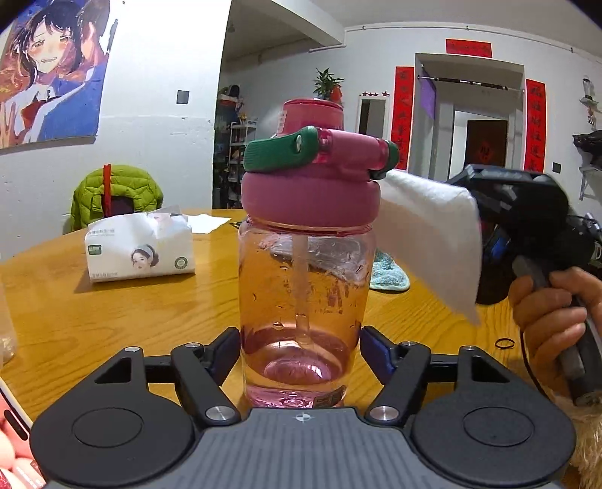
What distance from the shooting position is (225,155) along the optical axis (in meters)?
3.63

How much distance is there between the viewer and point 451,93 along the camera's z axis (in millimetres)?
2891

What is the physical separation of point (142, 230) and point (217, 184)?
12.251ft

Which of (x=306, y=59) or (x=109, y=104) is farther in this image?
(x=306, y=59)

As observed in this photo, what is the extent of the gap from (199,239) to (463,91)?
394.2cm

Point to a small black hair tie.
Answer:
[504, 343]

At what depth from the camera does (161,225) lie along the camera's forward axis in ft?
1.10

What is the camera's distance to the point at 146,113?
1.26 m

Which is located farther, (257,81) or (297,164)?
(257,81)

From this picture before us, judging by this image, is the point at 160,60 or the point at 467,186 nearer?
the point at 467,186

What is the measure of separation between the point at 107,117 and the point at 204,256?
1.36m

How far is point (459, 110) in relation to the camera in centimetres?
305.3

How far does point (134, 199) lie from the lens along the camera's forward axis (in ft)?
3.94

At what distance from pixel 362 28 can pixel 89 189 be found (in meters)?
3.01

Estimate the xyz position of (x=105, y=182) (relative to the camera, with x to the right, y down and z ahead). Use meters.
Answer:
(-0.980, -0.391, 1.073)

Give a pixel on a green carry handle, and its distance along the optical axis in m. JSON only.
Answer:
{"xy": [280, 152], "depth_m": 0.085}

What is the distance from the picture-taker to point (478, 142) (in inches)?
126.20

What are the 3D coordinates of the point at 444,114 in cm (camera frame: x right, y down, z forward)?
(192.9, -204.7, 312.1)

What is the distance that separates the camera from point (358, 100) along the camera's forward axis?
2542mm

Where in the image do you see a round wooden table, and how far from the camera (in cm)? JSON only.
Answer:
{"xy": [113, 301], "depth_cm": 27.2}

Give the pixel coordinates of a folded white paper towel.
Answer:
(433,241)
